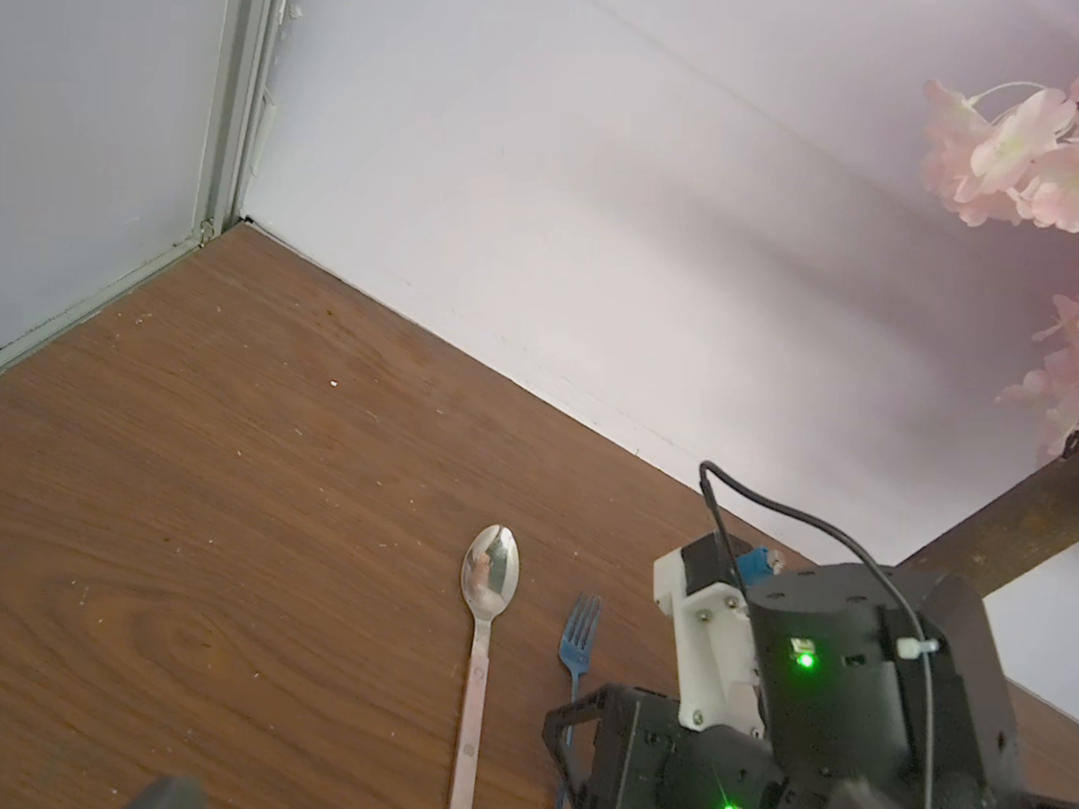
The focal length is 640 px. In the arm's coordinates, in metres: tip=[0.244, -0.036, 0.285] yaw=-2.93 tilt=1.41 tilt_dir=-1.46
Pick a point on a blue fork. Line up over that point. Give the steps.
Blue fork: pixel (580, 630)
Where the gripper would land: below the image
Gap right in the image ≈ 0.206 m
Gap up in the image ≈ 0.259 m
Image right, in the arm's axes = (cos(yaw), sin(yaw)) = (cos(-2.93), sin(-2.93)) = (-0.978, -0.210)
Image up, in the arm's axes = (-sin(yaw), cos(yaw)) = (0.210, -0.978)
Move = gap right · image right + gap up · image up = 0.206 · (-0.978, -0.210) + 0.259 · (0.210, -0.978) = (-0.147, -0.297) m
Goal = tip + move = (0.244, -0.036) + (-0.147, -0.297) = (0.097, -0.333) m
Length of the move = √((-0.147)² + (-0.297)²) = 0.331 m
Lined up before the move (within 0.02 m)? 0.331 ≥ 0.02, so no
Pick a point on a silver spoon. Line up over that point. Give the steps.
Silver spoon: pixel (491, 562)
Where the gripper would land: below the image
Gap right in the image ≈ 0.117 m
Gap up in the image ≈ 0.267 m
Image right, in the arm's axes = (cos(yaw), sin(yaw)) = (cos(-2.93), sin(-2.93)) = (-0.978, -0.210)
Image up, in the arm's axes = (-sin(yaw), cos(yaw)) = (0.210, -0.978)
Move = gap right · image right + gap up · image up = 0.117 · (-0.978, -0.210) + 0.267 · (0.210, -0.978) = (-0.058, -0.286) m
Goal = tip + move = (0.244, -0.036) + (-0.058, -0.286) = (0.186, -0.322) m
Length of the move = √((-0.058)² + (-0.286)²) = 0.292 m
Lined up before the move (within 0.02 m)? 0.292 ≥ 0.02, so no
